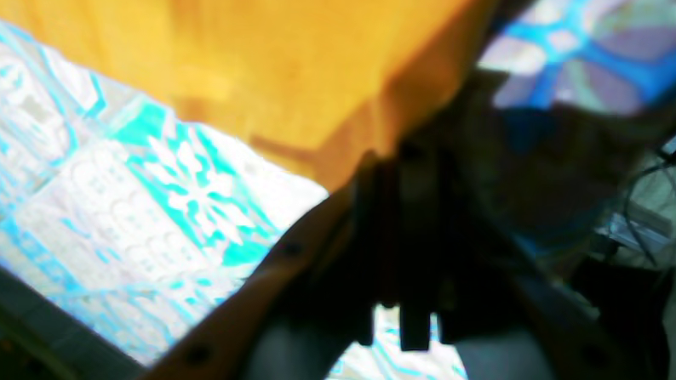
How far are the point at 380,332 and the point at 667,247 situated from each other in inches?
37.08

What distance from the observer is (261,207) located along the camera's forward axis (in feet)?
0.660

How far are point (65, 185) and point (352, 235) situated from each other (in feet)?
0.951

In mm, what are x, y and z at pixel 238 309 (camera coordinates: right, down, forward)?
(-14, 18, 71)

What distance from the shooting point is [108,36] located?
0.606ft

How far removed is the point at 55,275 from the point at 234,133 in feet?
1.419

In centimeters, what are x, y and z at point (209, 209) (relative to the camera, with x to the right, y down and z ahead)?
(-6.0, 1.0, 23.1)

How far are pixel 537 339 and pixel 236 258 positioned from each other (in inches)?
8.09

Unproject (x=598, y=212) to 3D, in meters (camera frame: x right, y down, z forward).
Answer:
(0.067, 0.006, 0.111)

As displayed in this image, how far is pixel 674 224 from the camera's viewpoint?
0.835 m

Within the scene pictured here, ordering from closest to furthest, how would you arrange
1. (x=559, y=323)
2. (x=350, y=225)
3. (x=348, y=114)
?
(x=559, y=323), (x=350, y=225), (x=348, y=114)

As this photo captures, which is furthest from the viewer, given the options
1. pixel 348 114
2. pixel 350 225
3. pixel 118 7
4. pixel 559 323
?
pixel 118 7

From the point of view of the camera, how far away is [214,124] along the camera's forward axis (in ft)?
0.555

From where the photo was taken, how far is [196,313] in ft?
1.104

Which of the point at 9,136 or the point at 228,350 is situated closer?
the point at 228,350

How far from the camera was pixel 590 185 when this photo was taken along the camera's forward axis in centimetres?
10.5

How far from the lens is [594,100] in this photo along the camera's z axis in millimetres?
94

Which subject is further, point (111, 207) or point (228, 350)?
point (111, 207)

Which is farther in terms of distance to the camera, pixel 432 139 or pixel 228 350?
pixel 432 139

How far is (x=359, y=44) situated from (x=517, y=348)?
7.6cm

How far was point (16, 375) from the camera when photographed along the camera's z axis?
76.21 inches

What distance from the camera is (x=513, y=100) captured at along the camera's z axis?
0.104 metres

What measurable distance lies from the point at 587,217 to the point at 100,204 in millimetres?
286
